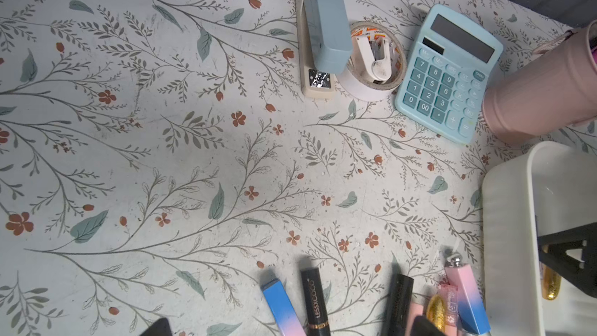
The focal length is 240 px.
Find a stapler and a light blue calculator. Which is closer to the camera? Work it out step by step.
Stapler: pixel (323, 33), depth ≈ 23.6 cm
Light blue calculator: pixel (455, 52), depth ≈ 32.8 cm
Depths: 23.6 < 32.8
Closer to the camera: stapler
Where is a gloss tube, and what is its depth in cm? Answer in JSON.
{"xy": [290, 327], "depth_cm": 21.6}
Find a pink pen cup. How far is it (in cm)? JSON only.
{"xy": [558, 93], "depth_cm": 27.7}
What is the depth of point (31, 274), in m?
0.196
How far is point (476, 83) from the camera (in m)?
0.333
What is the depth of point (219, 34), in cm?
27.9
